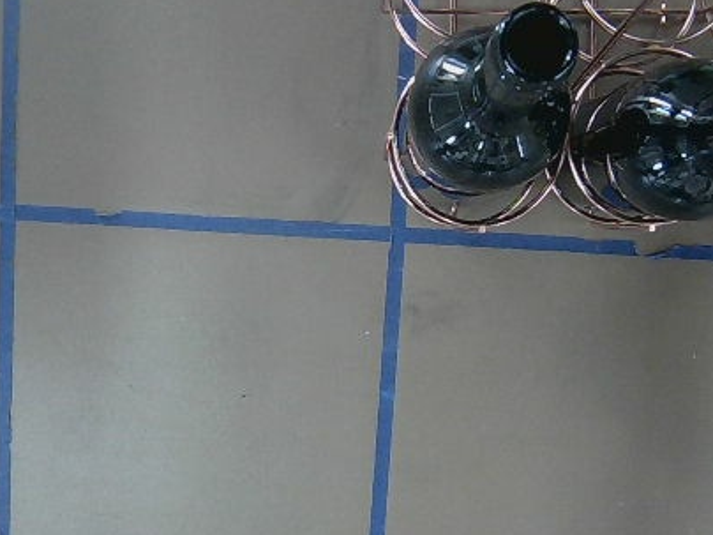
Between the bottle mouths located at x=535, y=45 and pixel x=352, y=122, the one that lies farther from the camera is pixel x=352, y=122.
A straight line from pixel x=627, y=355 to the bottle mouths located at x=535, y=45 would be 0.309 m long.
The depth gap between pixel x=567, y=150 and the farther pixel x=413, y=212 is 0.096 m.
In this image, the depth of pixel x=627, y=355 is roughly 0.522 m.
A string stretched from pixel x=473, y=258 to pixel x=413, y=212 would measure 0.048 m.
